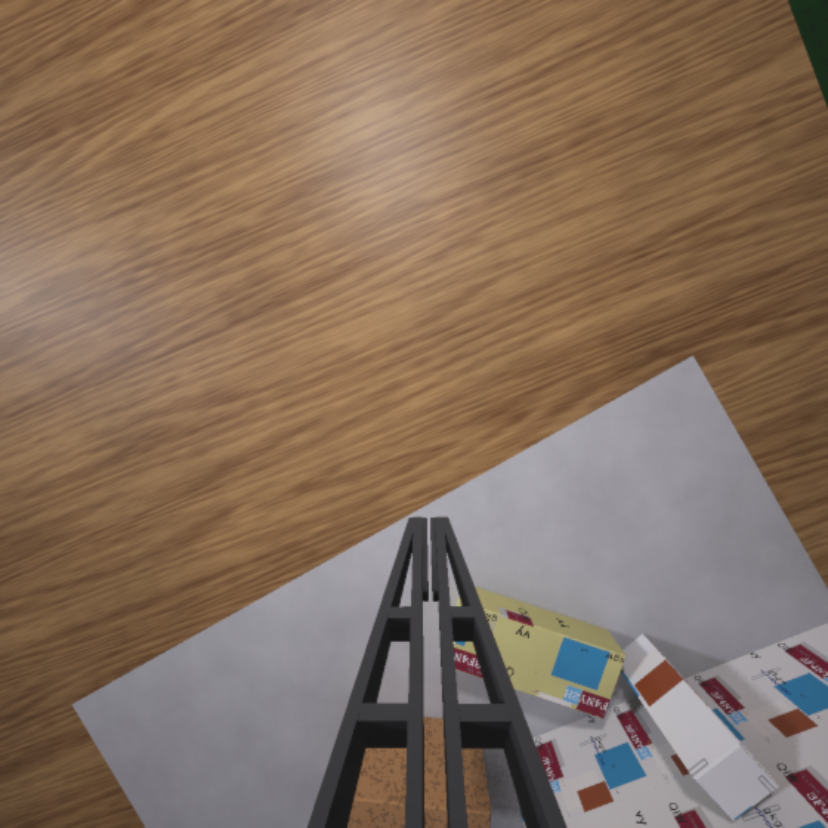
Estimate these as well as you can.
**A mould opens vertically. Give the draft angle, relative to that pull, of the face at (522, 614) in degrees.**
1

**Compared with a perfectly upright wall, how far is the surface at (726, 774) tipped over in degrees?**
90

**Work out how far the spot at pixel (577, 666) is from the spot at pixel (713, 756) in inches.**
2.6

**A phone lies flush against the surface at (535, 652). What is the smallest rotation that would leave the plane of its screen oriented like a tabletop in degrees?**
0

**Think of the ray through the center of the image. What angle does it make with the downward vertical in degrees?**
4

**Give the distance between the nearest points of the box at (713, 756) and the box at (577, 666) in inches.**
0.4

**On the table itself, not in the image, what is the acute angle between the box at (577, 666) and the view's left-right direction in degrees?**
17

